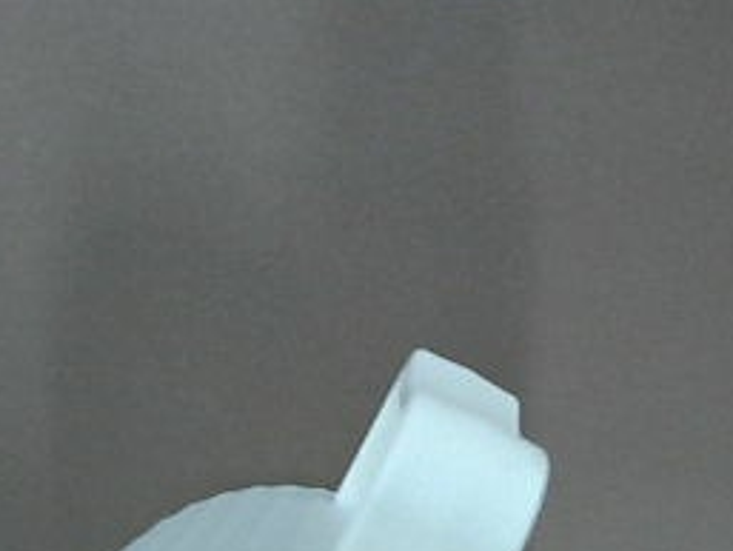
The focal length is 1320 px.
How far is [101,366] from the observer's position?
23.1 centimetres

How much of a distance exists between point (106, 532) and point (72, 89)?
0.08 meters

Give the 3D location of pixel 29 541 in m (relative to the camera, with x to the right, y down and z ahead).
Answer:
(-0.059, 0.047, 0.232)

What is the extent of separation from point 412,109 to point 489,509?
0.10 metres

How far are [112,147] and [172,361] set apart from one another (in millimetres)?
39

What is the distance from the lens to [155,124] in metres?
0.23

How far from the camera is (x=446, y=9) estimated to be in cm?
22.6

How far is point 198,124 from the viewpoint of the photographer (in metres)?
0.23

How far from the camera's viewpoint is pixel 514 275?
228 millimetres

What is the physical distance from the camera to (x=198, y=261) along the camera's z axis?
0.753ft

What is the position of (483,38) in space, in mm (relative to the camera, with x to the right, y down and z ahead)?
(20, -41, 226)

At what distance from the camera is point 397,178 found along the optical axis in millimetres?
228

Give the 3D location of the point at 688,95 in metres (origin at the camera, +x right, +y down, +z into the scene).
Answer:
(0.055, -0.031, 0.225)

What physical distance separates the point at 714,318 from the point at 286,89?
0.08 m

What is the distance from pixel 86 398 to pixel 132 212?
0.110 feet

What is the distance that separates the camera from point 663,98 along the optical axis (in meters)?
0.23

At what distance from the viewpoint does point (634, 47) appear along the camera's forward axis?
22.5 centimetres

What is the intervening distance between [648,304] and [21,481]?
114mm
